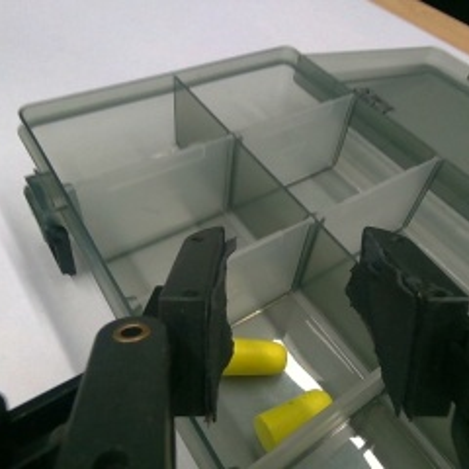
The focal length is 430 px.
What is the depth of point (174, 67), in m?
0.266
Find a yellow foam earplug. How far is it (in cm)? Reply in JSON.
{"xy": [276, 423], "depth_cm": 12.1}
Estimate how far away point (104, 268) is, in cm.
10.8
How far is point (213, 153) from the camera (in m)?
0.158
